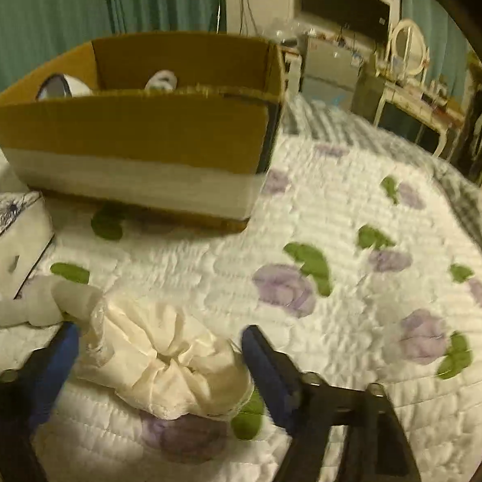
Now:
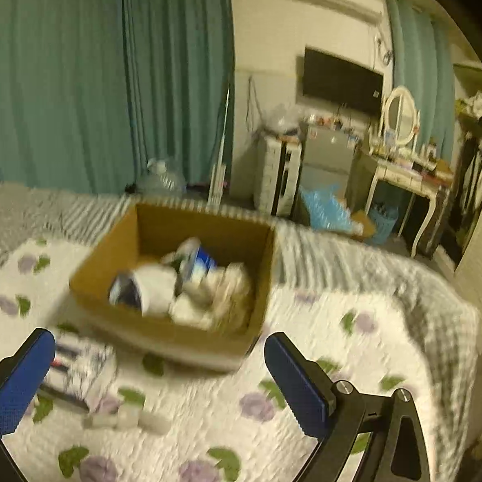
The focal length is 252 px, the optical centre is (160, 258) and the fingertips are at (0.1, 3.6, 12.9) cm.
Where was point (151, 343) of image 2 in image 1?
[97, 171]
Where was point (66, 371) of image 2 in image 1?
out of view
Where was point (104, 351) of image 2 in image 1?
[23, 196]
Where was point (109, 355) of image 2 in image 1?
[30, 202]
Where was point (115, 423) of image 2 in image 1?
[24, 312]
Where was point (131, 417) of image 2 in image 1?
[43, 295]
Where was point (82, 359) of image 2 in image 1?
out of view
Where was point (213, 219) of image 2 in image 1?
[191, 43]
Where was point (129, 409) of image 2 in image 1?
[43, 283]
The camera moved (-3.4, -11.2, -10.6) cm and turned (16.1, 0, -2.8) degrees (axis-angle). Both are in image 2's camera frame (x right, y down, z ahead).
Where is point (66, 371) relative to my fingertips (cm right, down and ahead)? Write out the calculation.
Same point in image 1: out of view, so can't triangulate
Depth by eye ≈ 24.6 cm
Right of the camera ≈ -10.4 cm
Down from the camera ≈ 12.6 cm
From the fingertips = (right, down, depth) - fingertips = (-10.4, 12.6, 24.6) - (0.1, 3.6, 12.9) = (-10.5, 9.0, 11.7) cm
Between the fingers? no
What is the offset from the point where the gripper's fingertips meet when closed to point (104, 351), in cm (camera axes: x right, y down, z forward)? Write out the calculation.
Same point in image 1: (23, 196)
Lens distortion: too large to triangulate
Depth by eye ≈ 27.6 cm
Right of the camera ≈ -6.5 cm
Down from the camera ≈ 10.8 cm
From the fingertips = (right, down, depth) - fingertips = (-6.5, 10.8, 27.6) - (0.1, 3.6, 12.9) = (-6.6, 7.2, 14.7) cm
Between the fingers? no
